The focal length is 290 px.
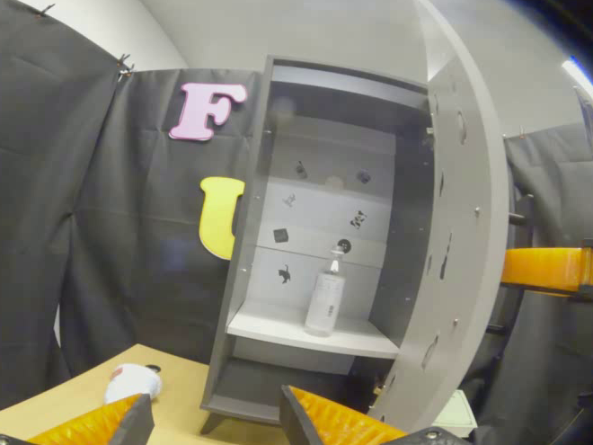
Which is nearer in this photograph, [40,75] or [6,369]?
[6,369]

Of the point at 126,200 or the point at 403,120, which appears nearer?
the point at 403,120

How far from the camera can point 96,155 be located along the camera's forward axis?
3.264 ft

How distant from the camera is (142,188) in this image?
102.8 cm

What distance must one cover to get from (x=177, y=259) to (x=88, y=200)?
501 mm

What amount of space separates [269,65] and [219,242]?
699mm

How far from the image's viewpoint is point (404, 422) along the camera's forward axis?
1.174ft

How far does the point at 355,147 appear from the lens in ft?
2.940

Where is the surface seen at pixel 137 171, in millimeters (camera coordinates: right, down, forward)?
(-639, -260, 1035)

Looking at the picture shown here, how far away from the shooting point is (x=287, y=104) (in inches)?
31.25

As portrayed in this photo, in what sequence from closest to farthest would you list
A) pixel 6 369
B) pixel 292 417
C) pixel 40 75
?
1. pixel 292 417
2. pixel 6 369
3. pixel 40 75

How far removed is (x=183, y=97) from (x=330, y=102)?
0.748 m

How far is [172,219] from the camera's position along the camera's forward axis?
3.335 ft

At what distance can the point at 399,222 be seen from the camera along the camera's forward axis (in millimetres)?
778

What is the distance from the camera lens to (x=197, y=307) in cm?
98.2

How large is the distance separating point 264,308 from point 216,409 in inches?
13.00

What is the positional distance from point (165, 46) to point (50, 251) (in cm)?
239.7

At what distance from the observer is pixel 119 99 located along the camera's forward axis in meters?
1.057

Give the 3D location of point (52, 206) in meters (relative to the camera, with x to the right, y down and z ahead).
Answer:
(-0.920, -0.104, 0.811)

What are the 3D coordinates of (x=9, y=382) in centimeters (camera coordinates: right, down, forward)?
(-103.3, 68.3, 48.8)

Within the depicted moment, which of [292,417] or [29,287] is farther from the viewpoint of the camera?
[29,287]

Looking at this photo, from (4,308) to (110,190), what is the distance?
0.702 meters

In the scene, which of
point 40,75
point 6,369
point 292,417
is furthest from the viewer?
point 40,75
